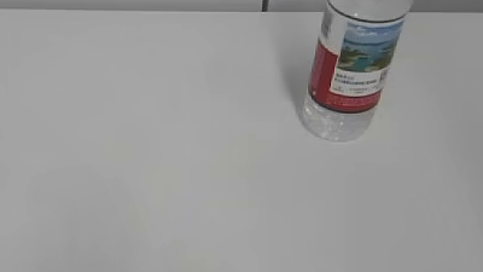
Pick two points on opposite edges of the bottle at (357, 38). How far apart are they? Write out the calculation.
Real span ≈ 6.4 cm
Edges: (322, 27), (394, 51)
Span in the image = √((394 − 322)² + (51 − 27)²) = 76 px
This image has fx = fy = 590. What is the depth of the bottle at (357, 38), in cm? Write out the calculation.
Distance = focal length × real span ÷ span in the image = 590 × 6.4 ÷ 76 = 49.7 cm
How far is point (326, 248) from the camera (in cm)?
46.4
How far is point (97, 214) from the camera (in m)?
0.484
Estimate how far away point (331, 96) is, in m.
0.534
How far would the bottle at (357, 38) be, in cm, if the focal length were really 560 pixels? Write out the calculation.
Distance = focal length × real span ÷ span in the image = 560 × 6.4 ÷ 76 = 47.2 cm
